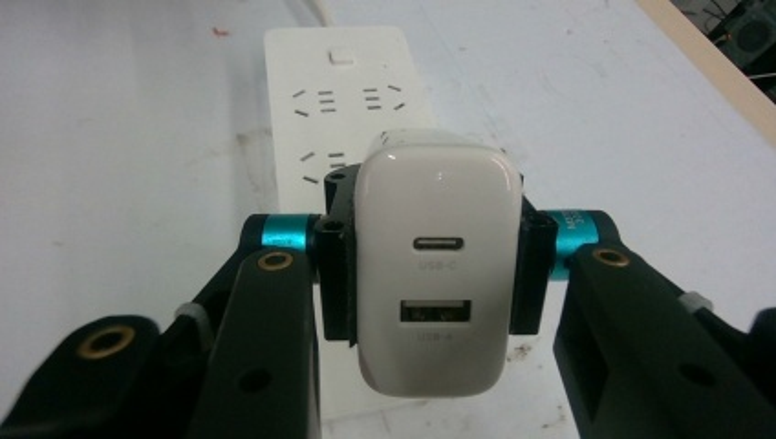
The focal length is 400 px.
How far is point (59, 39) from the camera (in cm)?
25.0
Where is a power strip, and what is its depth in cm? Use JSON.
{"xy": [346, 86], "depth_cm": 22.4}
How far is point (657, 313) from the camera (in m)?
0.061
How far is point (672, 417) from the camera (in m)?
0.045
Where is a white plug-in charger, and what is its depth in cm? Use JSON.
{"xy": [438, 198], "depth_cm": 8.2}
